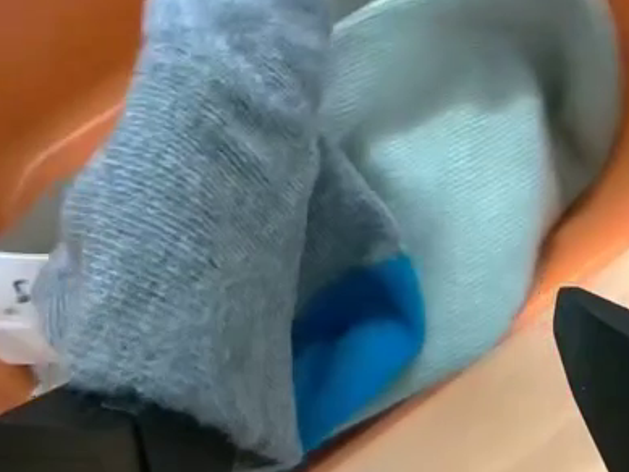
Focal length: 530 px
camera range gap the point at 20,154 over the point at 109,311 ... 91 millimeters.
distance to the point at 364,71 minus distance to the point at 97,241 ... 35 millimeters.
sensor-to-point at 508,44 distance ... 120 millimeters.
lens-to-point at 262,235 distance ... 87 millimeters.
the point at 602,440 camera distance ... 86 millimeters.
